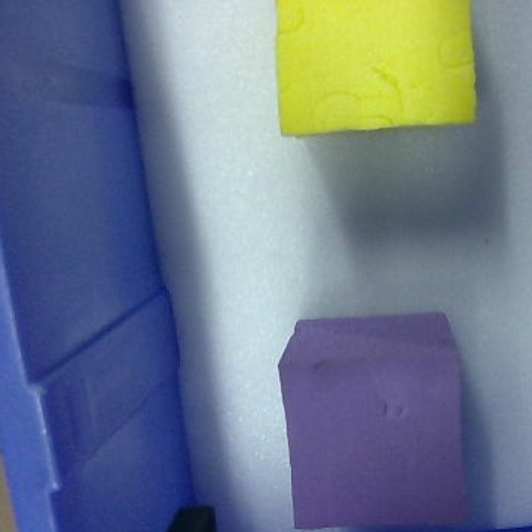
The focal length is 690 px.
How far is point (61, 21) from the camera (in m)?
0.216
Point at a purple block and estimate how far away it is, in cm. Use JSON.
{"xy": [375, 422], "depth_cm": 22.4}
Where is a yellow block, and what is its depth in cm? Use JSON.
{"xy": [372, 24], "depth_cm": 20.6}
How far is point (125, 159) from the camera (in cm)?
25.5
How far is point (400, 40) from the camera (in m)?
0.206
